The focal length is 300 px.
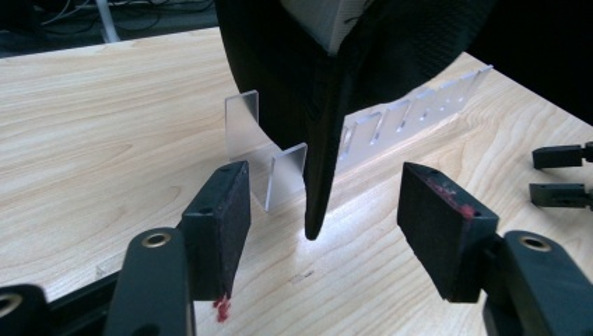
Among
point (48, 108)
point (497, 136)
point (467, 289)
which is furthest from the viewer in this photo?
point (497, 136)

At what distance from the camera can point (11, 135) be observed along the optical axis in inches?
9.89

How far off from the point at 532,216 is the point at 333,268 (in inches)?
8.32

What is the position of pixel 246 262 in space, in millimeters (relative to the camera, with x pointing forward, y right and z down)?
(216, -35, 67)

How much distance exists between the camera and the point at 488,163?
1.077ft

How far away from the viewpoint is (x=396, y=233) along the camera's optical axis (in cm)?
25.2

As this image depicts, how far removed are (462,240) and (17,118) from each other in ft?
1.140

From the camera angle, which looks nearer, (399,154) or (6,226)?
(6,226)

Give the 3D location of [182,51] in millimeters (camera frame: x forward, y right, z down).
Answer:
(372, -141, -144)

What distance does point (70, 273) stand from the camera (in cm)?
19.2

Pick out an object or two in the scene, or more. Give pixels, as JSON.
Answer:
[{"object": "clear rack", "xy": [280, 164]}]

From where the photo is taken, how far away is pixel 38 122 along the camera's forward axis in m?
0.264

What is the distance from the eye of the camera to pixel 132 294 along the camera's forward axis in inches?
2.10

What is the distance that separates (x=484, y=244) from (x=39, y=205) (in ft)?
0.893

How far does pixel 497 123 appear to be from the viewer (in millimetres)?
381

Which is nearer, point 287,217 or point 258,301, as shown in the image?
point 258,301

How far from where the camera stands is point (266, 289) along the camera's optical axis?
0.206 metres

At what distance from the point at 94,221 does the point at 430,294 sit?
24.9 cm
